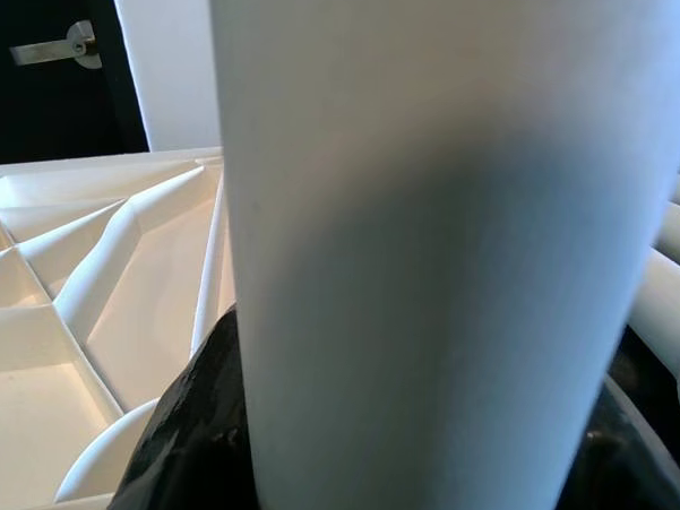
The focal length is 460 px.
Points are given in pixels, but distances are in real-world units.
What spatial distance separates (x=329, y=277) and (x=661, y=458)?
5.1 centimetres

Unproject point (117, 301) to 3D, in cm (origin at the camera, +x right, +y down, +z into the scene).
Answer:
(-13.4, 2.8, 27.1)

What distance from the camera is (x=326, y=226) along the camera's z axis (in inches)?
1.96

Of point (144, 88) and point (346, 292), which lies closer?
point (346, 292)

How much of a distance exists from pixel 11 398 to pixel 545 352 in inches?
8.88

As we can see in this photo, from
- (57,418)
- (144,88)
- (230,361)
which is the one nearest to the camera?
(230,361)

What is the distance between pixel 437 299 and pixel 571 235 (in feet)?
0.052

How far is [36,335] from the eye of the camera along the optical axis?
0.218m

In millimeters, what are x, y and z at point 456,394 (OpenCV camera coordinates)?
(14, 17, 55)

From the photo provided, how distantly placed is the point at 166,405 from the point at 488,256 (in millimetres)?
49

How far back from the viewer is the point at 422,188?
4.7 centimetres

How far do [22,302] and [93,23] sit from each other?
477 mm

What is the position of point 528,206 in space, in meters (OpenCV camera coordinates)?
(0.019, -0.005, 0.047)

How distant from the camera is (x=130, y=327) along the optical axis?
0.244 metres

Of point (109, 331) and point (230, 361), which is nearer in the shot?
point (230, 361)

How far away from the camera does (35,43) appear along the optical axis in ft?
2.182

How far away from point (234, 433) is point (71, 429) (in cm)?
15.3

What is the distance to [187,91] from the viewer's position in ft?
2.055

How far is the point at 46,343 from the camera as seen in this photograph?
0.216 m

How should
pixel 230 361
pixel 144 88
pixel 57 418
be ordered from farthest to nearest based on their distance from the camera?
pixel 144 88, pixel 57 418, pixel 230 361

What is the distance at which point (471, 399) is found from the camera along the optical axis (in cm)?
5.5

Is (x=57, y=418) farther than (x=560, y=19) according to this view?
Yes

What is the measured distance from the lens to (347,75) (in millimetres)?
44
